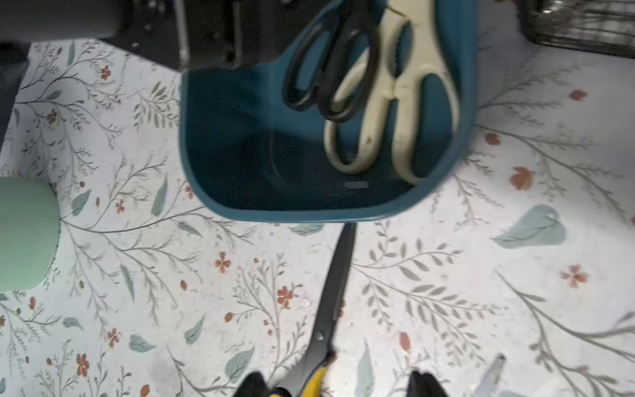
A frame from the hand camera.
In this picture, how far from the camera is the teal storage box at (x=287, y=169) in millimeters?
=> It's roughly 264 mm from the lens.
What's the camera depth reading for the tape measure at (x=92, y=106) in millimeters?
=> I can't find the tape measure in this picture.
